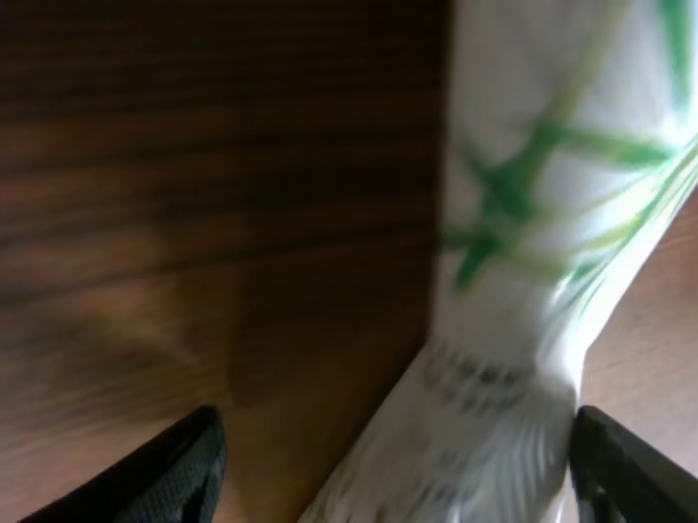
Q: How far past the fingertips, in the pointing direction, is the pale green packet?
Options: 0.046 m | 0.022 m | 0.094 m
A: 0.022 m
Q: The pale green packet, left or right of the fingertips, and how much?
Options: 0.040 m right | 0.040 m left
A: 0.040 m right
